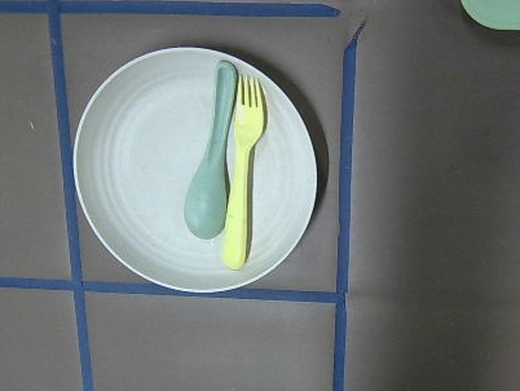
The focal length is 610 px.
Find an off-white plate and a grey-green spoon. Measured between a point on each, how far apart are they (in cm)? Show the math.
Off-white plate: pixel (141, 139), depth ≈ 50.9 cm
Grey-green spoon: pixel (205, 206), depth ≈ 51.0 cm
Gap across the image ≈ 7.8 cm
Depth gap = 51.0 − 50.9 = 0.1 cm
Total distance = √(gap across the image² + depth gap²) = √(7.8² + 0.1²) = 7.8 cm
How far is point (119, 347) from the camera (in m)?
0.566
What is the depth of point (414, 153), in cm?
49.7
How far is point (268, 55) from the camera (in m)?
0.485
